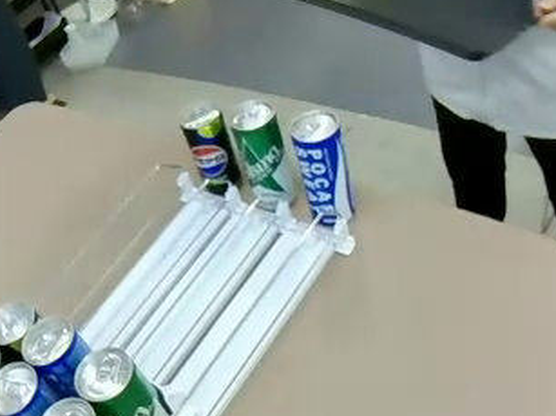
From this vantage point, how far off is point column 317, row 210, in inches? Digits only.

29.4

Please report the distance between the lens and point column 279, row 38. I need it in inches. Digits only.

108.3

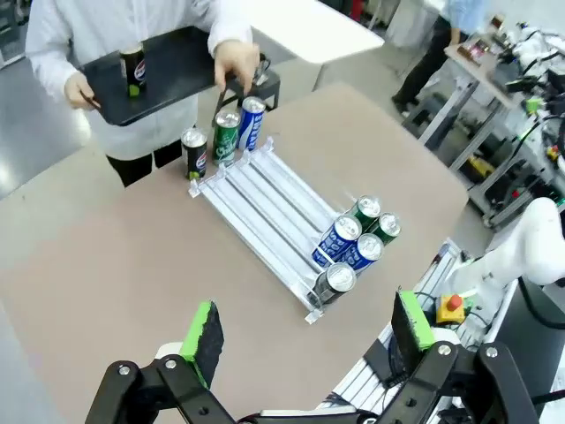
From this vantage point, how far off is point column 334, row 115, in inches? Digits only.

36.8

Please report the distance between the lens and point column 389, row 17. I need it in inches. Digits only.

128.7

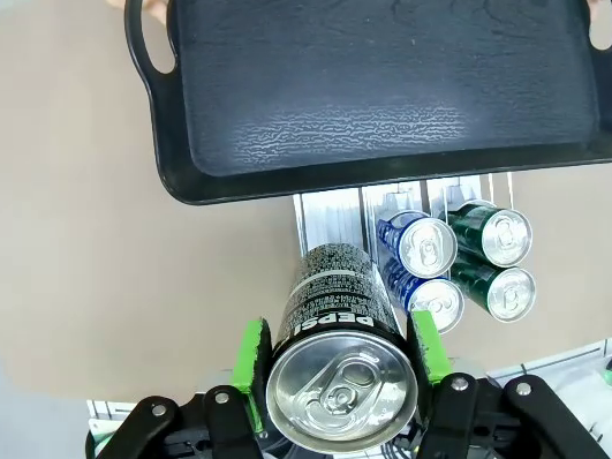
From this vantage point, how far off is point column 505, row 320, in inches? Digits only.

13.9

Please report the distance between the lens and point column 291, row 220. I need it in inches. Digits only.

19.1

